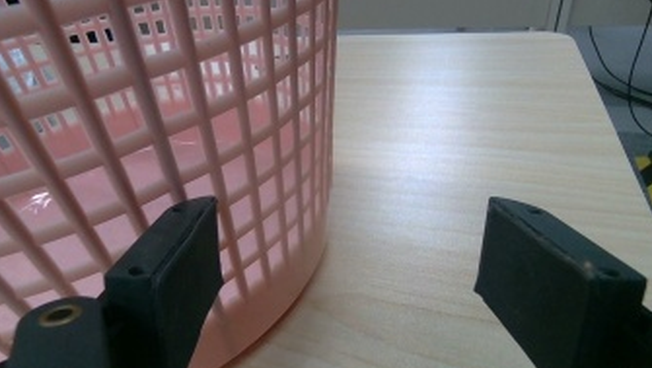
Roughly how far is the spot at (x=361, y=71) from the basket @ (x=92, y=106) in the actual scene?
32.1 cm

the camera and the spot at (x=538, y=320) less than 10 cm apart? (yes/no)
Yes

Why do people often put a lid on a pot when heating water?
A lid keeps heat and steam in, so the water boils sooner.

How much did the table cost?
I can't tell from the photo.

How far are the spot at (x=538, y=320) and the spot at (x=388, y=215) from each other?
14.3 cm

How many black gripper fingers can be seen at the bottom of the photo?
There are two black gripper fingers.

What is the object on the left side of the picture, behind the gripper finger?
It is a pink plastic basket with a grid of openings in its side.

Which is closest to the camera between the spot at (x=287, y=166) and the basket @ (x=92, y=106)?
The basket @ (x=92, y=106)

